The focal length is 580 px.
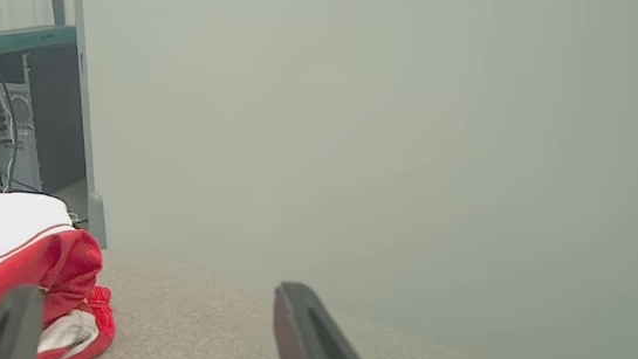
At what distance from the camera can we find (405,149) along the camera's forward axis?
69.2 centimetres

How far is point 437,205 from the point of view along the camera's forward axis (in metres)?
0.689

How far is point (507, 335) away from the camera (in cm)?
68.2

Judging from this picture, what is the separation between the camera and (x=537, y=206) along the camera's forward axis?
63.9 centimetres

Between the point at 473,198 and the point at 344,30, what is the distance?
22.8 cm

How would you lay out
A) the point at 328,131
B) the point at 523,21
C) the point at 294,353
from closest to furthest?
1. the point at 294,353
2. the point at 523,21
3. the point at 328,131

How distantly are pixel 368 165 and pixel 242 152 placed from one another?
6.93 inches

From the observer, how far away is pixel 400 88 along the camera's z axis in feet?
2.223

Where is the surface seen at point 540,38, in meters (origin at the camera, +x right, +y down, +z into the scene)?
(0.194, -0.129, 0.605)

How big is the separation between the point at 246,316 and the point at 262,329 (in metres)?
0.025

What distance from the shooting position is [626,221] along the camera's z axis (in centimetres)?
60.6

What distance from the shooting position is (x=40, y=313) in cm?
9.1

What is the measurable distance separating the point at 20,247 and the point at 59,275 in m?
0.028

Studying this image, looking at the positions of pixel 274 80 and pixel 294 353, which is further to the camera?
pixel 274 80

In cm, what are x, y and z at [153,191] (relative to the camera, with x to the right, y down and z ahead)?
(-26.0, 1.8, 90.3)

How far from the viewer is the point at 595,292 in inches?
24.88

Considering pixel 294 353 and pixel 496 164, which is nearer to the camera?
pixel 294 353

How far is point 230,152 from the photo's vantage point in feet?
2.654

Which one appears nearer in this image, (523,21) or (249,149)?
(523,21)

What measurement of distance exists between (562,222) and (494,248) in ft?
0.225

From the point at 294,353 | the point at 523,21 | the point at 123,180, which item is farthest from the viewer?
the point at 123,180

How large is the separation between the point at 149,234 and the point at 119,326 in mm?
562

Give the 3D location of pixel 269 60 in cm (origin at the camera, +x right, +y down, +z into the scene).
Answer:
(-6.2, -14.9, 74.0)
